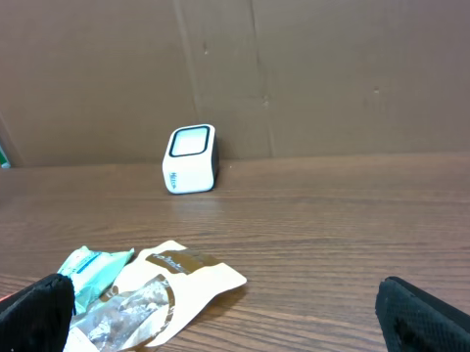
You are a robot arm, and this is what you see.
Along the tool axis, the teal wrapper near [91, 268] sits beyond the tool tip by 9 inches.
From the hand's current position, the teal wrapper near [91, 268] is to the left.
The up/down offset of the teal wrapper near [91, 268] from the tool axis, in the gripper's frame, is 7 inches down.
